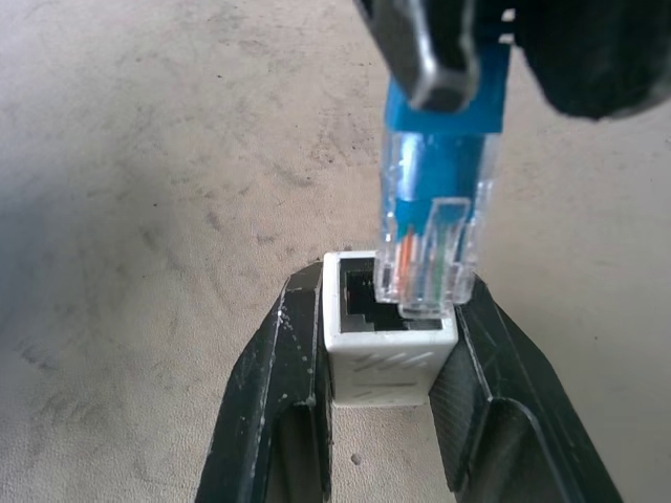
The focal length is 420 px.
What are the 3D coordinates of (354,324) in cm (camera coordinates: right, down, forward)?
(0.3, 1.2, 7.0)

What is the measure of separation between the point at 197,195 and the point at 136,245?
0.077 feet

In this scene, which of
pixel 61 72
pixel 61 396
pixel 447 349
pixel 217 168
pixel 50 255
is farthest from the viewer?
pixel 61 72

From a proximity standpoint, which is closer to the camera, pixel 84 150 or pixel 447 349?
pixel 447 349

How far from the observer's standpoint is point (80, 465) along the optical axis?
86 millimetres

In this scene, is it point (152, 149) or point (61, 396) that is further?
point (152, 149)

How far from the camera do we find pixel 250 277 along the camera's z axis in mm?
112

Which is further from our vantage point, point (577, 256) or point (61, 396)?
point (577, 256)

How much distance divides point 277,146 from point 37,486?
11.0 centimetres

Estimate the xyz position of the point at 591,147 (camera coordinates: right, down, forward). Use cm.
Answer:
(9.1, -3.8, 14.6)

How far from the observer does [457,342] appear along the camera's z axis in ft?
0.22

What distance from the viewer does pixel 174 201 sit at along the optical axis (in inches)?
4.97

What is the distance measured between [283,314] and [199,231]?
0.192ft

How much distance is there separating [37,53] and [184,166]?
0.311 feet

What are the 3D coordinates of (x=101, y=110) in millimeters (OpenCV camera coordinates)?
(-85, -52, 149)

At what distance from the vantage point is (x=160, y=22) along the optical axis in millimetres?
180

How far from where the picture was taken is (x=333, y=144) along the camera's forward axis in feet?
0.47

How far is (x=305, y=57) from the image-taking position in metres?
0.17

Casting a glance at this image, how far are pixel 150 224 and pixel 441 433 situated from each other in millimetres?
96

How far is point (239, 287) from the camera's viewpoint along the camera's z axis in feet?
0.36

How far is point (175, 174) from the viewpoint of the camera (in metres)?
0.13

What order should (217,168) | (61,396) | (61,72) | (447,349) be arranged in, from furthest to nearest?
(61,72), (217,168), (61,396), (447,349)
